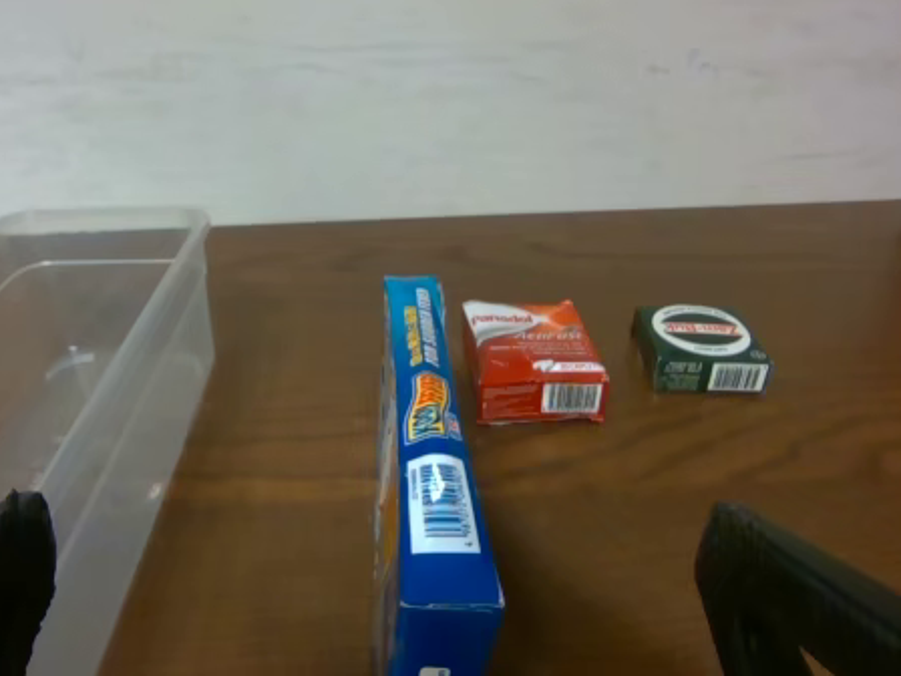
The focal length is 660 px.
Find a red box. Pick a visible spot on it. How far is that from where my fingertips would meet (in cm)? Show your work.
Where the fingertips would meet: pixel (372, 551), depth ~ 9.5 cm
Red box: pixel (537, 373), depth ~ 35.2 cm
Ahead = object depth - fingertip depth = 35.2 - 9.5 = 25.7 cm
Right of the fingertips ~ 8.8 cm
Down from the fingertips ~ -0.2 cm
Total distance = sqrt(ahead**2 + right**2 + down**2) = sqrt(25.7**2 + 8.8**2 + (-0.2)**2) = 27.2 cm
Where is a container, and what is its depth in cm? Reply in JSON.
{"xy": [15, 381], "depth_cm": 39.6}
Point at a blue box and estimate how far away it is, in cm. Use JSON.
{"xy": [441, 598], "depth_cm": 15.9}
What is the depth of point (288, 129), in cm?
55.8
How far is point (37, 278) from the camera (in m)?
0.407
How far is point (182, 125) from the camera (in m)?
0.550
